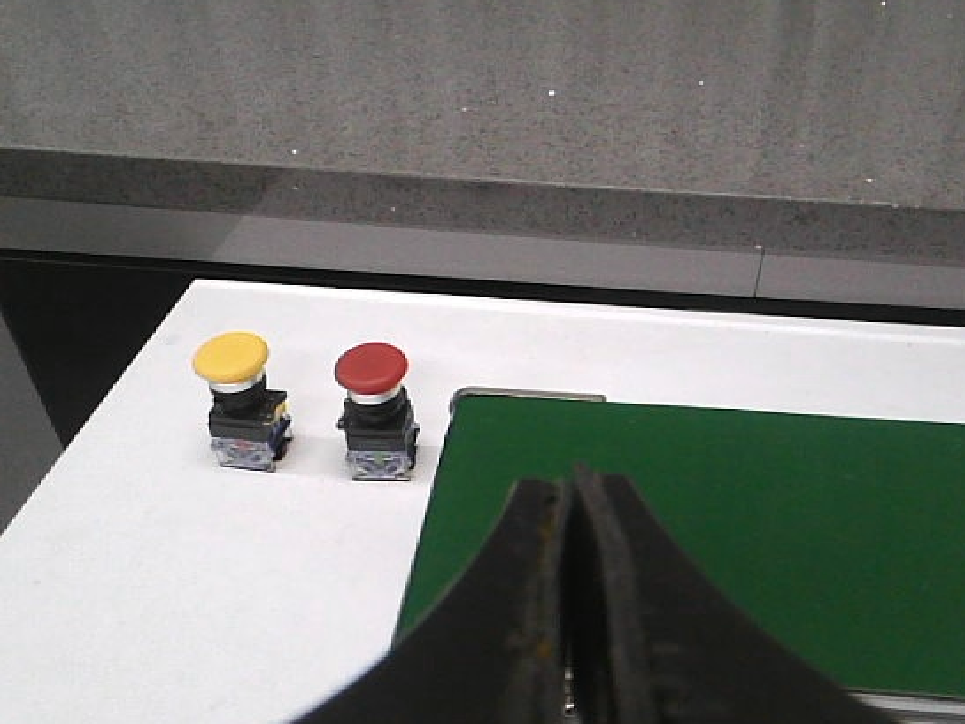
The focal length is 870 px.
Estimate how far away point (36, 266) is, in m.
0.68
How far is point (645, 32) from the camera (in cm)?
81.7
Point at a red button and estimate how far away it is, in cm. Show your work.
Position in the image: (370, 369)
Endpoints: (335, 368), (406, 368)
Span in the image = 406 - 335 = 71 px
Physical span ≈ 3.7 cm
Distance = focal length * physical span / span in the image = 870 * 3.7 / 71 = 45.3 cm
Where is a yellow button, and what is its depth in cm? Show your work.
Position in the image: (232, 356)
Endpoints: (195, 357), (266, 357)
Span in the image = 266 - 195 = 71 px
Physical span ≈ 3.6 cm
Distance = focal length * physical span / span in the image = 870 * 3.6 / 71 = 44.1 cm
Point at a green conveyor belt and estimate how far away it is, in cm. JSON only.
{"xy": [925, 558], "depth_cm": 37.4}
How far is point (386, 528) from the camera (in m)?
0.47
